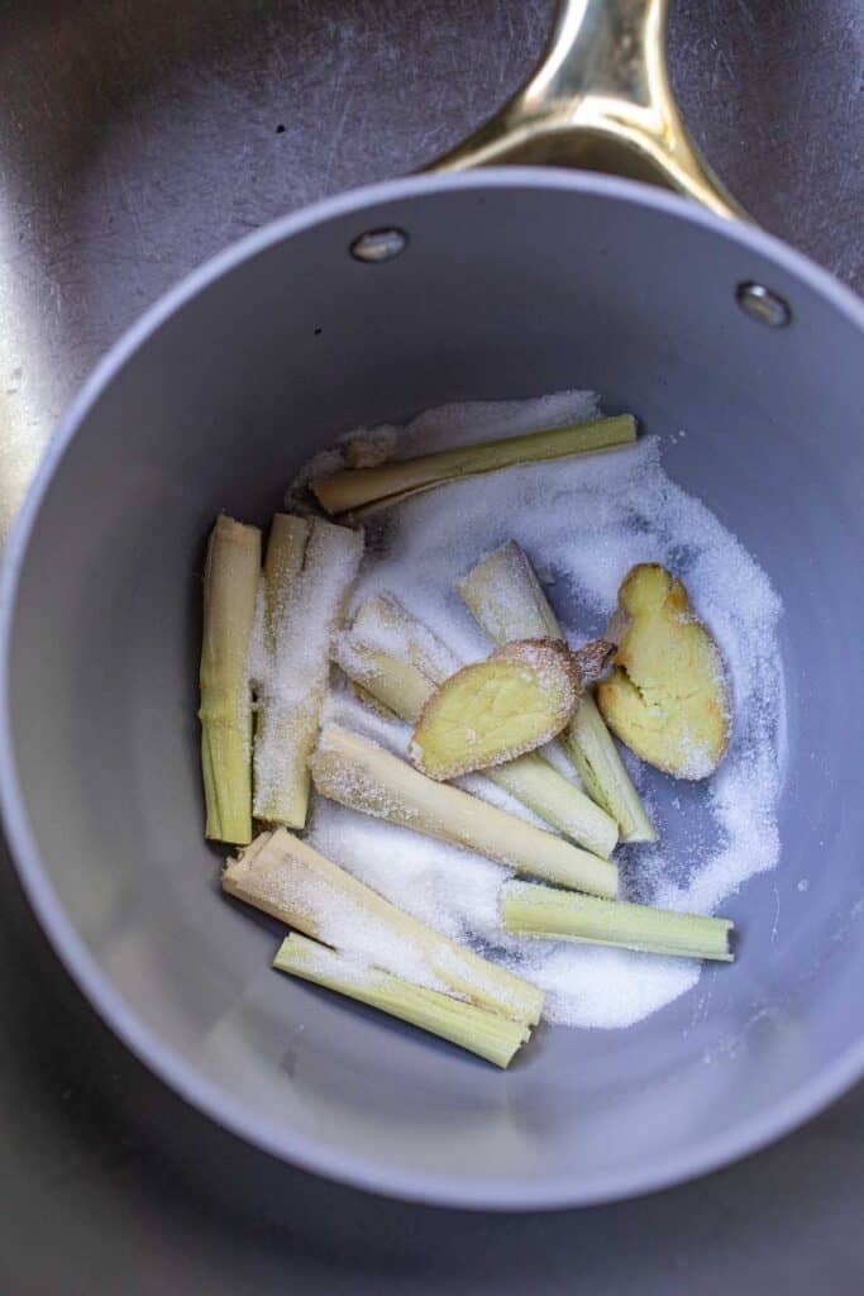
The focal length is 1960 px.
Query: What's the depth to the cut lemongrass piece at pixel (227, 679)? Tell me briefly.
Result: 40.2cm, roughly.
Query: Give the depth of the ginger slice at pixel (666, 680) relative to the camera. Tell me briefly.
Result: 41.6cm or so.
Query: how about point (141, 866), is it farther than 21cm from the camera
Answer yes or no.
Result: yes
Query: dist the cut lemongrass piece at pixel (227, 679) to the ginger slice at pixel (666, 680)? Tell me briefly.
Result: 9.3cm or so.
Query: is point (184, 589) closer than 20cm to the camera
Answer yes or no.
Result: no
